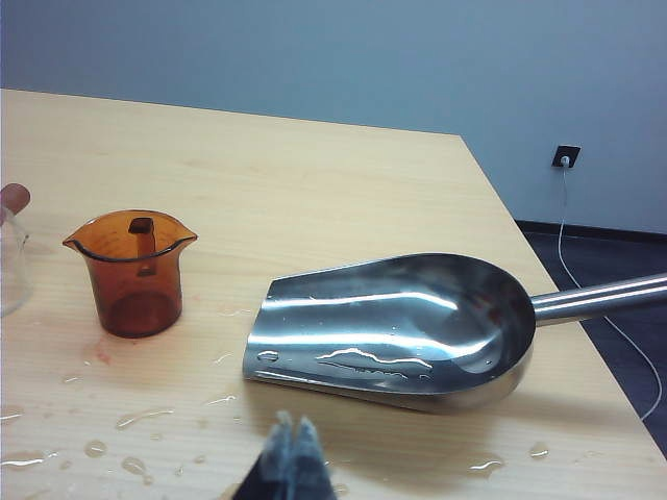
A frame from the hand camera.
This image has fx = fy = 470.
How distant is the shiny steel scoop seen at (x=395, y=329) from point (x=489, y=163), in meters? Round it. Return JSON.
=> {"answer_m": 1.81}
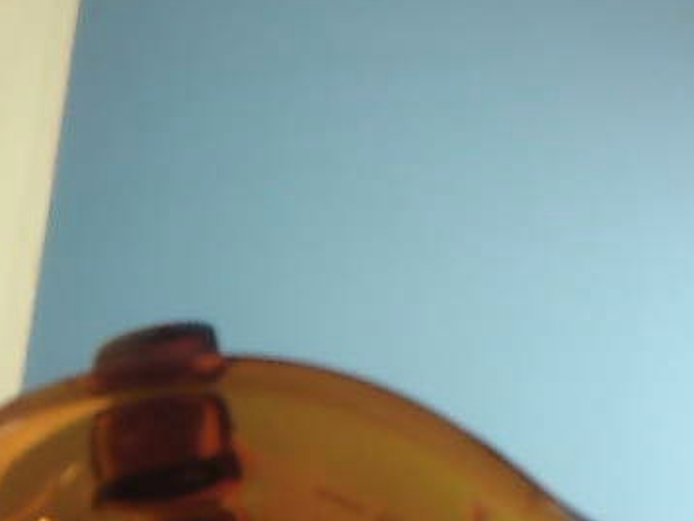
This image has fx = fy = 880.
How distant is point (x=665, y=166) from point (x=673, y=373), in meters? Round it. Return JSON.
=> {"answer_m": 0.50}
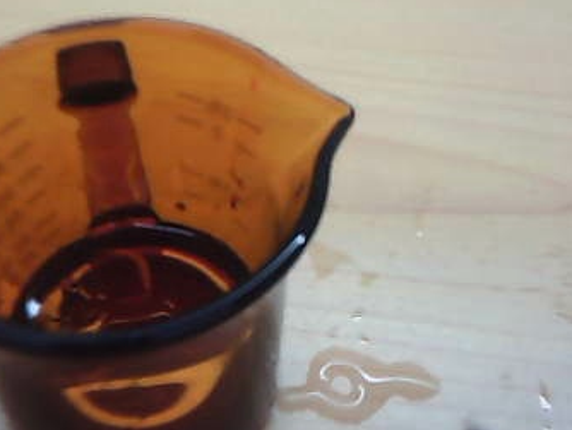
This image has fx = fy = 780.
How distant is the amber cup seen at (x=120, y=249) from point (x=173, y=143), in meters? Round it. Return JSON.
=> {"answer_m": 0.03}
